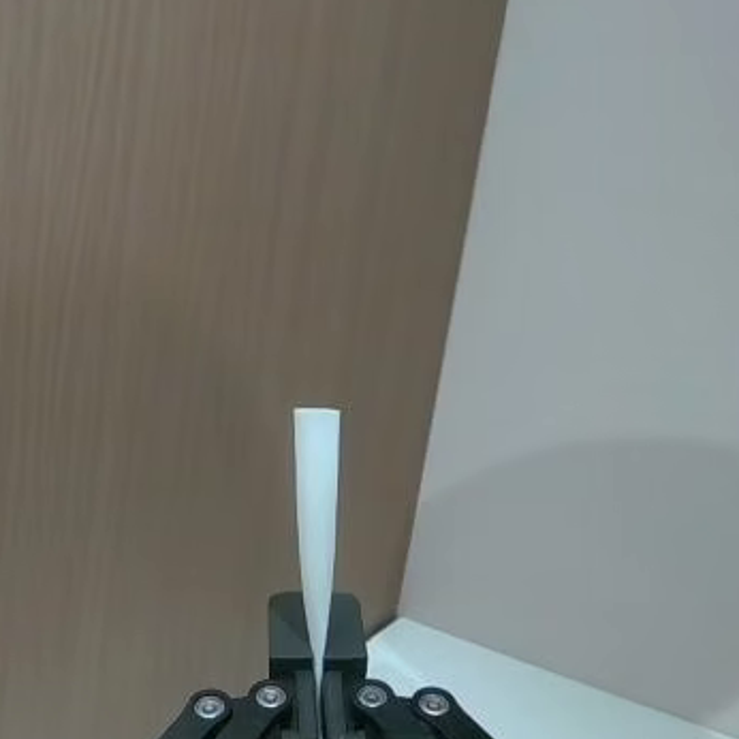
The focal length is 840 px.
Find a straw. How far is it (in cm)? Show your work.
Location: (315, 541)
Opposite edges: (317, 409), (317, 688)
Size in pixels = 688 - 409 = 279 px
Actual size ≈ 5.5 cm
Depth = focal length * actual size / size in pixels = 840 * 5.5 / 279 = 16.6 cm
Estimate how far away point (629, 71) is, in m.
0.660
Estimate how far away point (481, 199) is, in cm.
72.9
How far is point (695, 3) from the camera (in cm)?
63.1
